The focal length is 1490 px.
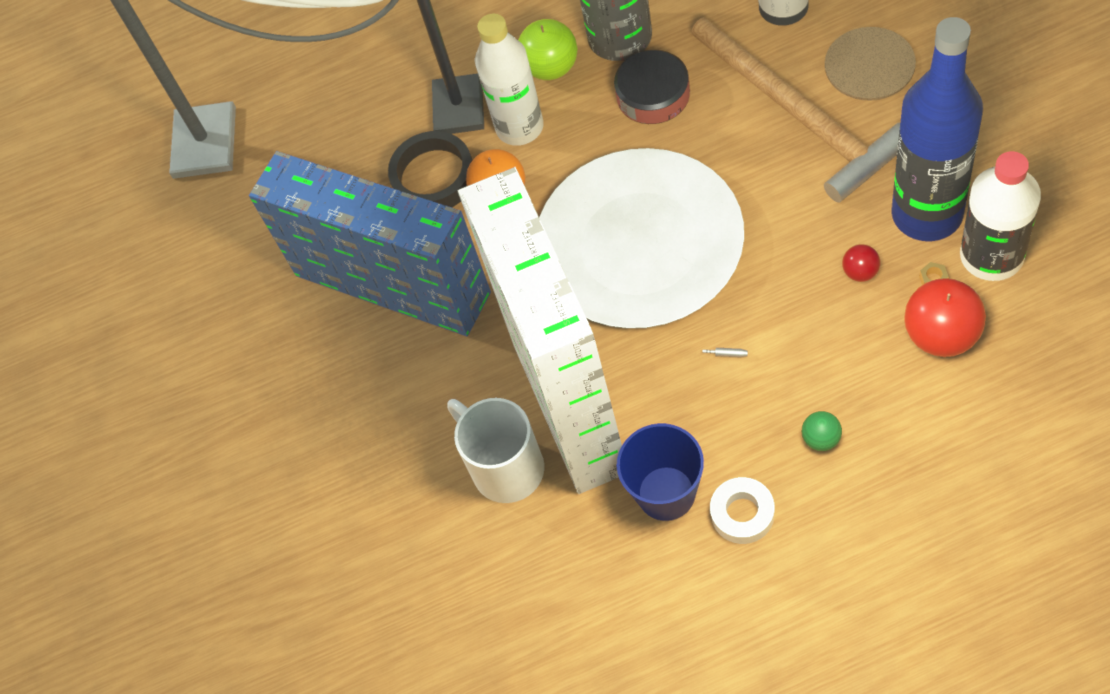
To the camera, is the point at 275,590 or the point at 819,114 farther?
the point at 819,114

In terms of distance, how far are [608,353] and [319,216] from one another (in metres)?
0.333

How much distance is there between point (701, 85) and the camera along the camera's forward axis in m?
1.720

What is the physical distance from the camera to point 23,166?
71.24 inches

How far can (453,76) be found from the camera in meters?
1.697

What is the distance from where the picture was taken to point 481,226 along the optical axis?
1309mm

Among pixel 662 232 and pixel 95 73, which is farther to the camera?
pixel 95 73

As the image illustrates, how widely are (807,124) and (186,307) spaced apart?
72.5 centimetres

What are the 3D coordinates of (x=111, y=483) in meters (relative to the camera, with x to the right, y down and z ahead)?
(-0.473, 0.146, 1.591)

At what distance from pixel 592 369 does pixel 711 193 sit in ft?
1.343

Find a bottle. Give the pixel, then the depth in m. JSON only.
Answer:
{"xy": [507, 82], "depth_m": 1.617}

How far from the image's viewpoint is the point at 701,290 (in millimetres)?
1580

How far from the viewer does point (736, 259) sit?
1.585 m

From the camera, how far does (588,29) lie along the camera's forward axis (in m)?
1.725

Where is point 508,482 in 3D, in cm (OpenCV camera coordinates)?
(-4.6, 13.4, 147.0)

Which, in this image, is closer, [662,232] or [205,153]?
[662,232]

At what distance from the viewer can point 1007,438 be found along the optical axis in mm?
1471

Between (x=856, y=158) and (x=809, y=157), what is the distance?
5.8 centimetres
